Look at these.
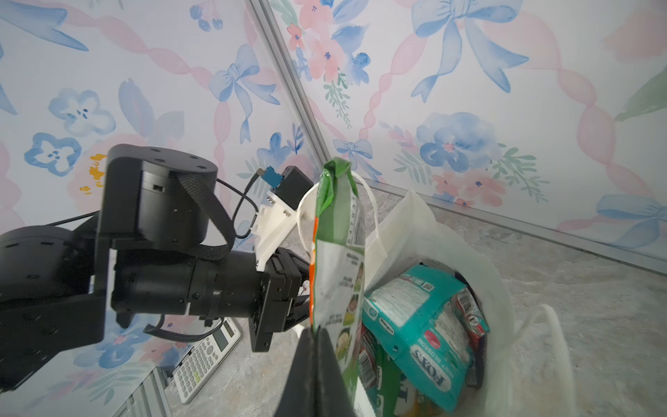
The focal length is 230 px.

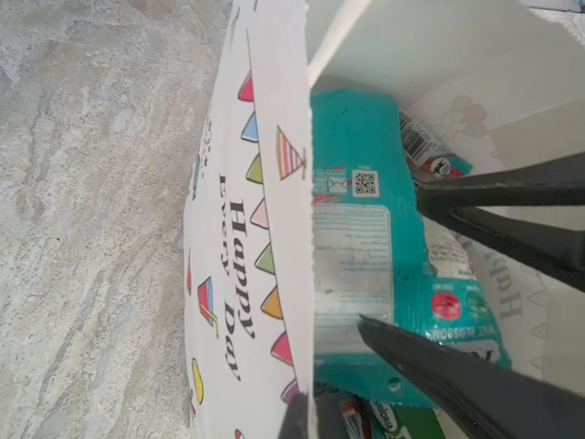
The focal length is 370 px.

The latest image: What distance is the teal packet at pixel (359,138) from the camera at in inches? 7.0 in
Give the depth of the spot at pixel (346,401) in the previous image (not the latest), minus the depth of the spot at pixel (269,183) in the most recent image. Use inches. -1.5 in
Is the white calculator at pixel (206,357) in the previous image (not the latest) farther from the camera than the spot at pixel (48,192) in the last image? yep
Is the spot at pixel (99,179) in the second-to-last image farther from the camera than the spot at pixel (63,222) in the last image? yep
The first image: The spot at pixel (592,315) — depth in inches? 14.0 in
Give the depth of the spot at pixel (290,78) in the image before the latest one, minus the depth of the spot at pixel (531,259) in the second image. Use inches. 19.2 in
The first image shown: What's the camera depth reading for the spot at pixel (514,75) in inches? 13.5 in
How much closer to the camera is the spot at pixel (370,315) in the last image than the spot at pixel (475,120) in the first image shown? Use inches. 10.5 in
